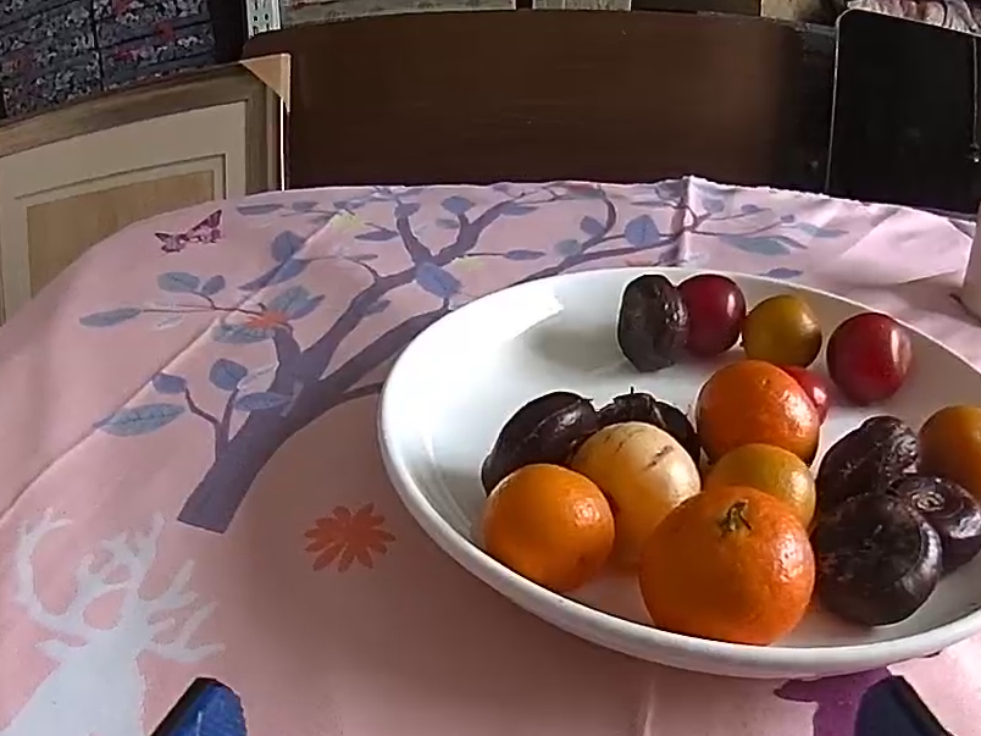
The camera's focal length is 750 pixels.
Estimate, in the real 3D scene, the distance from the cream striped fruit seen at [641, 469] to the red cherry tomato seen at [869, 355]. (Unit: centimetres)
Around 15.5 cm, point to point.
